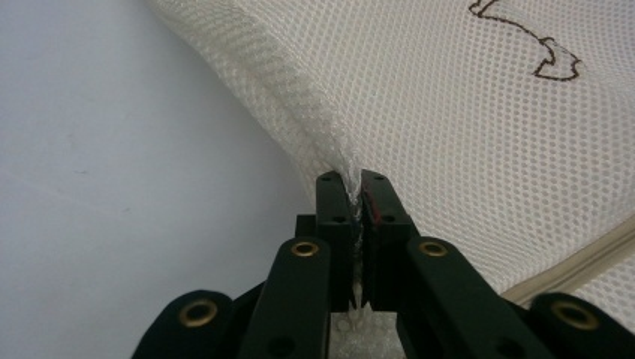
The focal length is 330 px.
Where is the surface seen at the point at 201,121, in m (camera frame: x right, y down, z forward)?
(-0.064, -0.032, 0.180)

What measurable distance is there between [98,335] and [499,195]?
192mm

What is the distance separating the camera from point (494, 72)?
204 millimetres

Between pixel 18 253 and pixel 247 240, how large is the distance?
0.096m

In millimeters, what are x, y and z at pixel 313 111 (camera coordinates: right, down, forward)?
(-1, -27, 130)

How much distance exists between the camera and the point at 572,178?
0.175 m

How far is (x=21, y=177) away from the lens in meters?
0.153

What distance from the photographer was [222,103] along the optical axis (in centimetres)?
18.8

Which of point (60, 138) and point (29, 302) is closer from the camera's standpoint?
point (29, 302)

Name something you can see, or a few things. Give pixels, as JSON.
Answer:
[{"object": "cream mesh laundry bag", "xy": [450, 112]}]

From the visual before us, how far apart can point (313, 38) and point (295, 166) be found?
8.7 centimetres

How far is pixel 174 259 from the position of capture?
0.141 metres

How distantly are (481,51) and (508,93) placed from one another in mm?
35

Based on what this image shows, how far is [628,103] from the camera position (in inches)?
7.74

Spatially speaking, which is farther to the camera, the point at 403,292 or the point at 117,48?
the point at 117,48

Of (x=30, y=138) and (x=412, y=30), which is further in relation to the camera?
(x=412, y=30)

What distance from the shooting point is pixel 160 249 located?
143mm

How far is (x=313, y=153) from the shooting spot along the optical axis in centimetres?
13.4
